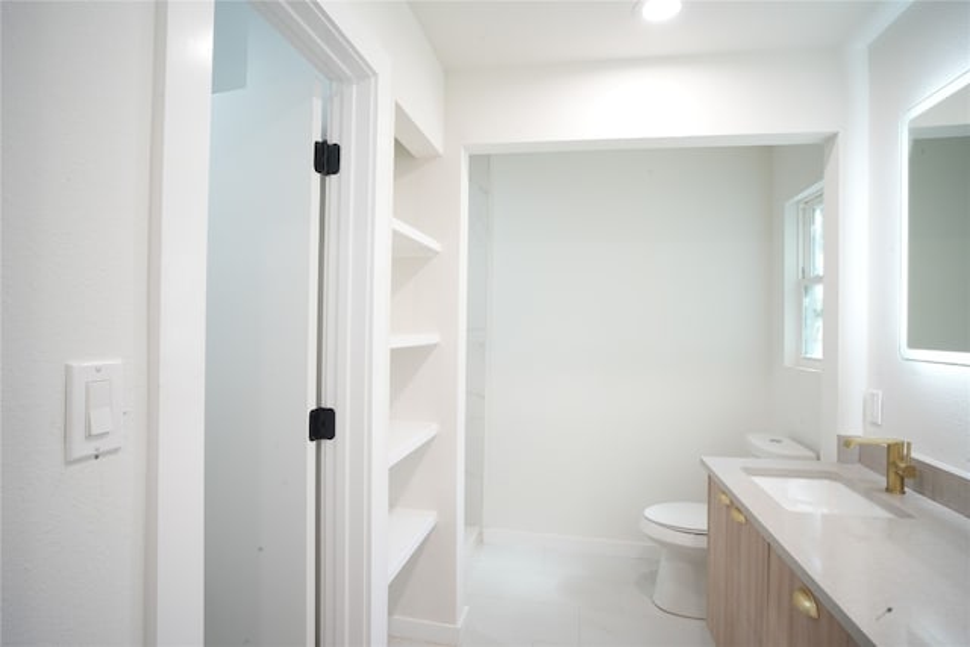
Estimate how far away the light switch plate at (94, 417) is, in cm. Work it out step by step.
Endpoints: (94, 361), (94, 458)
True span: about 12.4 cm
Span in pixels = 458 - 361 = 97 px
Focal length: about 490 px
Distance from the camera = focal length * true span / span in pixels = 490 * 12.4 / 97 = 62.6 cm
